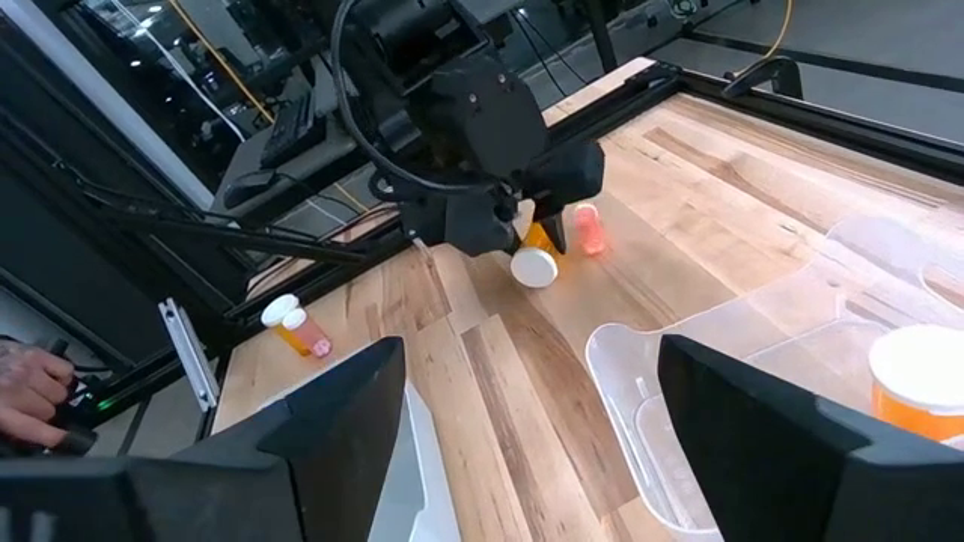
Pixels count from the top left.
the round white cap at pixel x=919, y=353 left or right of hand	right
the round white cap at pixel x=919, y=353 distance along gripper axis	4 inches
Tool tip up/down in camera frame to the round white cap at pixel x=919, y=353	down
